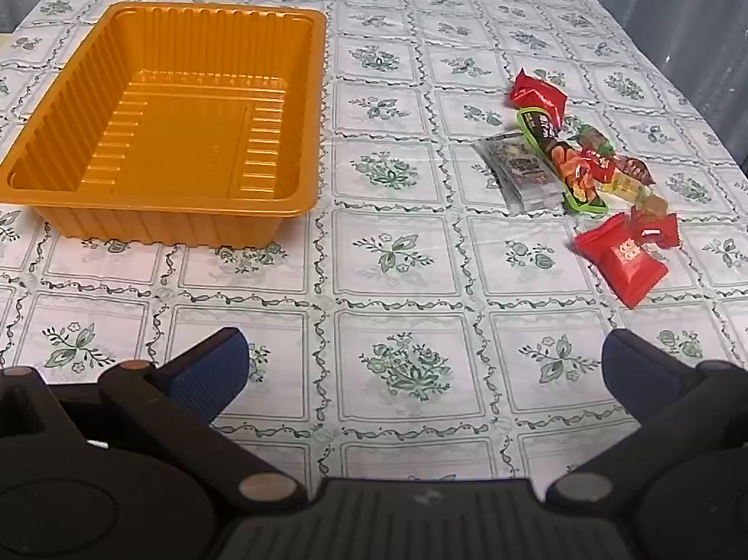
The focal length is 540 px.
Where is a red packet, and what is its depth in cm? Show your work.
Position in the image: (538, 95)
Endpoints: (512, 86), (565, 111)
Size in pixels = √((565 − 512)² + (111 − 86)²) = 59 px
Actual size ≈ 5.9 cm
Depth = focal length × actual size ÷ size in pixels = 540 × 5.9 ÷ 59 = 54.0 cm
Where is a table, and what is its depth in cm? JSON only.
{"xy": [410, 264], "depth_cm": 37.4}
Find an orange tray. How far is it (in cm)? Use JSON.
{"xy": [164, 116], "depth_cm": 43.2}
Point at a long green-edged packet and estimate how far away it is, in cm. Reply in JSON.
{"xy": [559, 159], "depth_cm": 45.5}
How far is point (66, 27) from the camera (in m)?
0.50
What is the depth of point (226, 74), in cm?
49.1
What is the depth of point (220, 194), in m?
0.38
